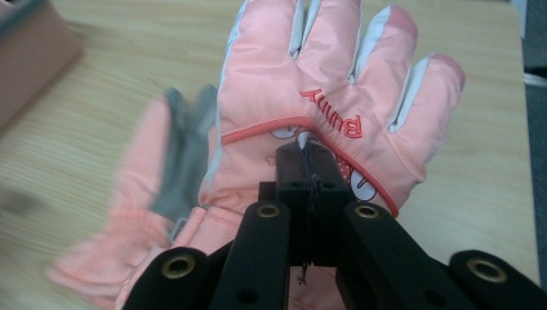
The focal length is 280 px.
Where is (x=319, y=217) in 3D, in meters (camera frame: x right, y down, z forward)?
(0.013, 0.018, 0.078)

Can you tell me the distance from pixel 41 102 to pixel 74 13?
20.8 centimetres

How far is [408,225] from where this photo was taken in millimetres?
224

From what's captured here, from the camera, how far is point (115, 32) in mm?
424

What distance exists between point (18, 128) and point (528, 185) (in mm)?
532

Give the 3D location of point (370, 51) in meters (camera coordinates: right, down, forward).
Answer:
(0.046, -0.049, 0.131)

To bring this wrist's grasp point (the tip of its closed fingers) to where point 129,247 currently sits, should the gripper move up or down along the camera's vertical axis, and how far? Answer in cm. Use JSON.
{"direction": "down", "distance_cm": 6.4}

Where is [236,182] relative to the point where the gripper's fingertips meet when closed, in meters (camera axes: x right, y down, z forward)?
(-0.024, 0.005, 0.007)

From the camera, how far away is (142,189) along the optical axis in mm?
223

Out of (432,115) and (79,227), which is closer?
(432,115)

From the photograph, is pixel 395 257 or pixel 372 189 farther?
pixel 372 189

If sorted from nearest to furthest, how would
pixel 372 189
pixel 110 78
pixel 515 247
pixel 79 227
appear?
1. pixel 372 189
2. pixel 515 247
3. pixel 79 227
4. pixel 110 78

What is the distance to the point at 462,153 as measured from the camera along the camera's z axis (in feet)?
0.827

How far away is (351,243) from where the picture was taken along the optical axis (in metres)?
0.065

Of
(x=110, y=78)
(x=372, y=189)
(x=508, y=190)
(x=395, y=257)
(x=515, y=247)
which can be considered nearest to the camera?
(x=395, y=257)

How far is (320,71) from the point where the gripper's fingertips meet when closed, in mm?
41

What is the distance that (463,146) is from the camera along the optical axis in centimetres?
25.6

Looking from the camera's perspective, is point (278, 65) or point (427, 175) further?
point (427, 175)

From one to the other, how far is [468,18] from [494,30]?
3.3 cm

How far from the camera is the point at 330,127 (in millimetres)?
113

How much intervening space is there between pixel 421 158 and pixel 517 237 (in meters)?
0.166

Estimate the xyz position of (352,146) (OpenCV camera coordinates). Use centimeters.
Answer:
(3.2, -0.3, 11.2)

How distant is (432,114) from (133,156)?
0.213 meters

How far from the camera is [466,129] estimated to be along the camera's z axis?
0.868 feet

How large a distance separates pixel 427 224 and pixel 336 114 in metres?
0.162

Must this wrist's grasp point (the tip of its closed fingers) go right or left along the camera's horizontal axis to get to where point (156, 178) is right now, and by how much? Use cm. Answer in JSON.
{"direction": "left", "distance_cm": 10.3}

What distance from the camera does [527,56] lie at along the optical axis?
1109 millimetres
